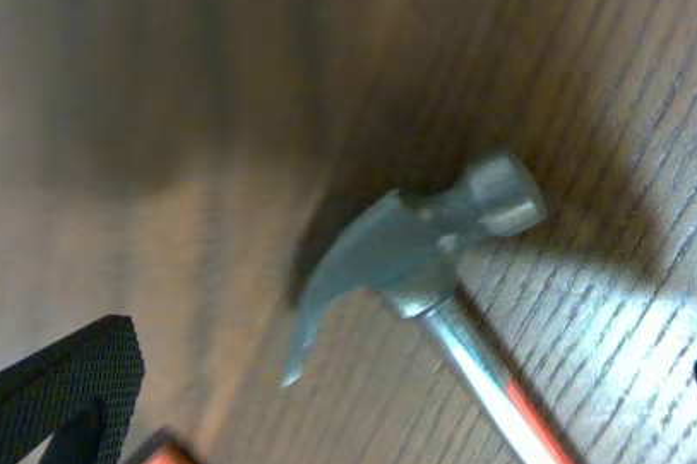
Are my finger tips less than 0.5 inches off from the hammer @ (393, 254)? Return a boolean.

false

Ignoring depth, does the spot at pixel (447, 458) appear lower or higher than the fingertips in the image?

lower

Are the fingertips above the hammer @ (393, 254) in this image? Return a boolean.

false

